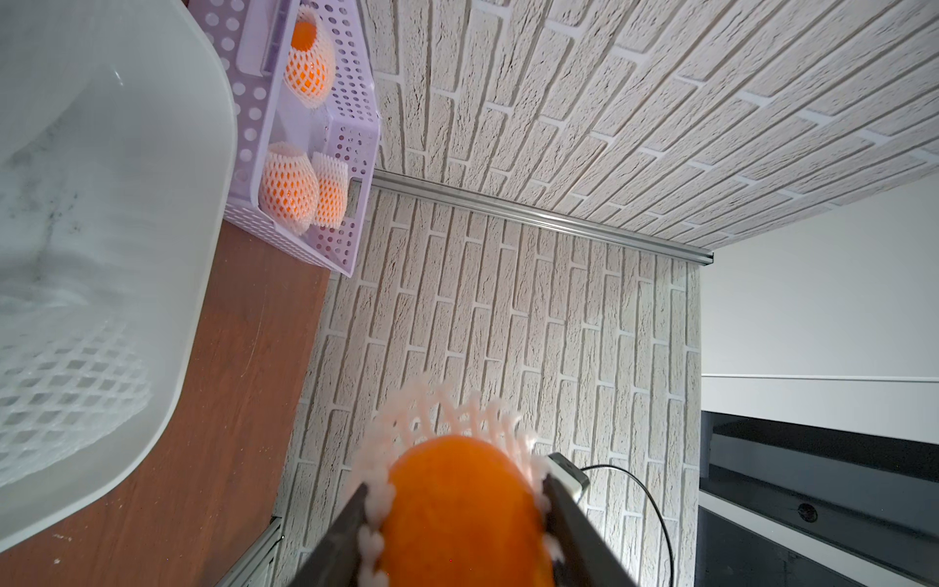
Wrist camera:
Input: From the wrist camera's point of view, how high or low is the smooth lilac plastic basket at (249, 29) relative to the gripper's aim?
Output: up: 0.147 m
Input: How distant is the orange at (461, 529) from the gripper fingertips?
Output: around 0.021 m
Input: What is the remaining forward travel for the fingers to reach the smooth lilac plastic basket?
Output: around 0.240 m
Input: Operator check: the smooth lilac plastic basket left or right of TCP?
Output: left
